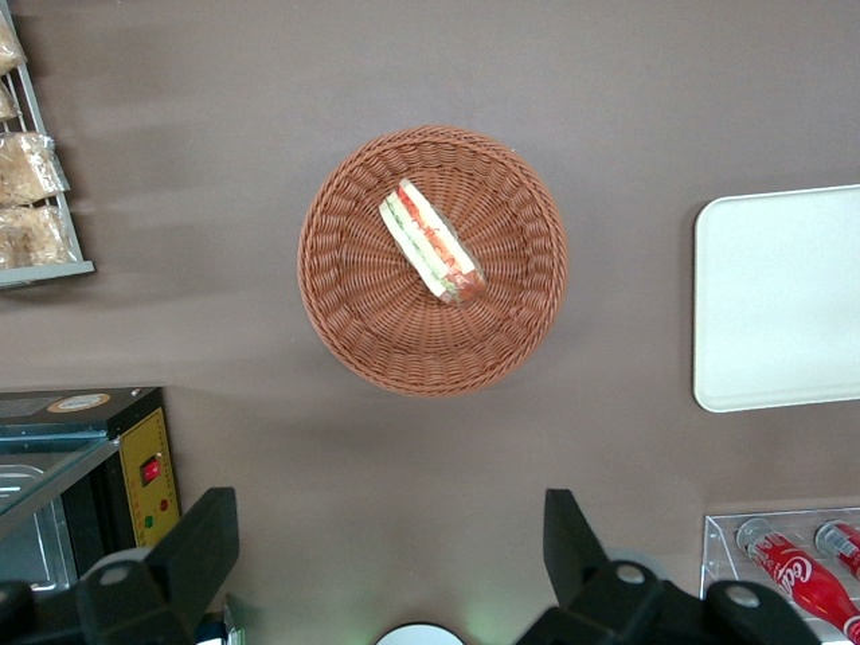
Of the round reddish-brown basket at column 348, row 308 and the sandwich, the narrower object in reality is the sandwich.
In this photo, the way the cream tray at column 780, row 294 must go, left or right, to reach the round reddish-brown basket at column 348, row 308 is left.
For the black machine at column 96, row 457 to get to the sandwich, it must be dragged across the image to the right.
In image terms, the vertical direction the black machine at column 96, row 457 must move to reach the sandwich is up.
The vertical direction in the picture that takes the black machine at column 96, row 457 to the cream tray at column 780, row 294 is up.
